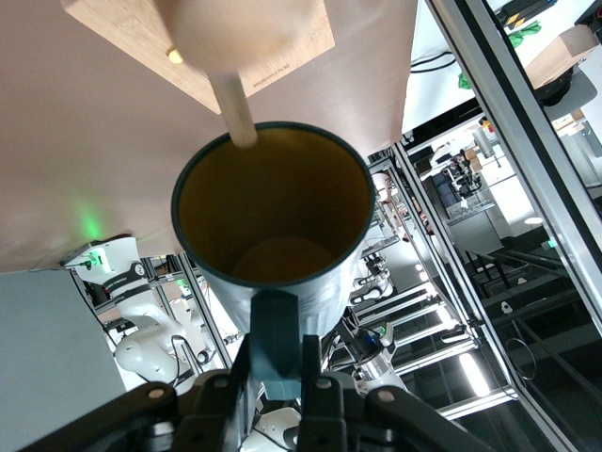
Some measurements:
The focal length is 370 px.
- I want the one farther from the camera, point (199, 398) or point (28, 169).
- Probably point (28, 169).
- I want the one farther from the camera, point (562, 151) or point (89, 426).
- Probably point (562, 151).
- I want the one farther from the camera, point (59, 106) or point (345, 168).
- Probably point (59, 106).
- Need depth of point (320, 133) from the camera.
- It's roughly 151 mm from the lens.
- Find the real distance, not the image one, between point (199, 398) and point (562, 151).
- Approximately 439 mm.
